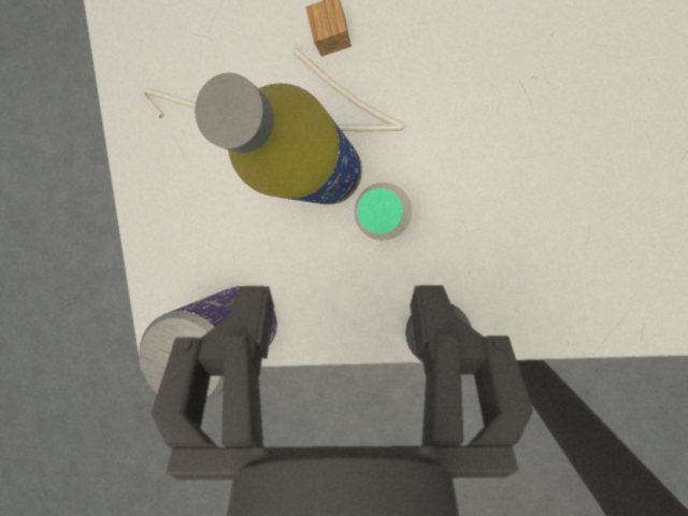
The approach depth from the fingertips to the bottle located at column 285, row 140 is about 8.5 cm.
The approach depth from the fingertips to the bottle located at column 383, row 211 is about 10.8 cm.
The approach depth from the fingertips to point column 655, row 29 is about 25.2 cm.
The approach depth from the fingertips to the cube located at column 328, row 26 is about 27.1 cm.
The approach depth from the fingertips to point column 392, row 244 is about 15.8 cm.
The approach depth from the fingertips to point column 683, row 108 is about 20.6 cm.
